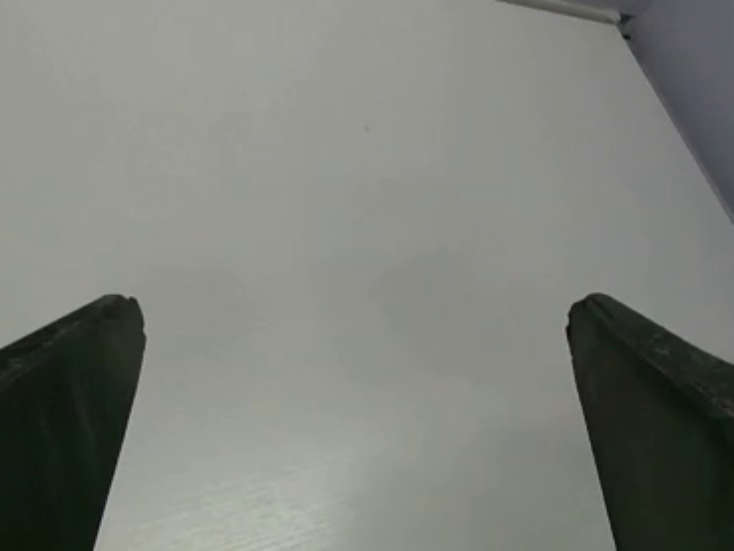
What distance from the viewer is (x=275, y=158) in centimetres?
54.3

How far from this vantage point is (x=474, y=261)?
596 mm

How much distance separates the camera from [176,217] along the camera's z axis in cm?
48.1

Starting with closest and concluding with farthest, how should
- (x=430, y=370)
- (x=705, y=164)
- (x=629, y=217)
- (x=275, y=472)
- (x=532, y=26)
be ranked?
(x=275, y=472), (x=430, y=370), (x=629, y=217), (x=532, y=26), (x=705, y=164)

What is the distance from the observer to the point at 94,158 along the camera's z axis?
47.2cm

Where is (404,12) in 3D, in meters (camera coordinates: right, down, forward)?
(0.036, -0.249, 0.720)

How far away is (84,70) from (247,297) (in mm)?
186

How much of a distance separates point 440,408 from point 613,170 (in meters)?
0.377

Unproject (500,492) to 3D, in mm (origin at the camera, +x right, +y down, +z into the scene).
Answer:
(86, 138, 508)

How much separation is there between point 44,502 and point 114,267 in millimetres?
348

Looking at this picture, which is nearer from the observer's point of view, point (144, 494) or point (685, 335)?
point (144, 494)

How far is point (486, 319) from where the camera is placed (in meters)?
0.572

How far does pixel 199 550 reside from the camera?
1.313ft

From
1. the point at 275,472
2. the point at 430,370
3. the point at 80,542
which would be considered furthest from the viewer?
the point at 430,370

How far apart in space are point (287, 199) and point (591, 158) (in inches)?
14.28

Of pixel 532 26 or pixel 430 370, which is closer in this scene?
pixel 430 370

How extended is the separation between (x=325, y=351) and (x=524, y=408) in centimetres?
15.5

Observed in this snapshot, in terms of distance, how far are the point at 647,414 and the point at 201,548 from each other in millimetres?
337

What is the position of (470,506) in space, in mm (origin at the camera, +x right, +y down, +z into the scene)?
(64, 142, 492)

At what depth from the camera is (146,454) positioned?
1.335 feet

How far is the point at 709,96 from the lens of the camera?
91.5 centimetres

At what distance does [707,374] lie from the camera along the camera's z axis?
0.099 meters

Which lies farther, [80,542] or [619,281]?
[619,281]
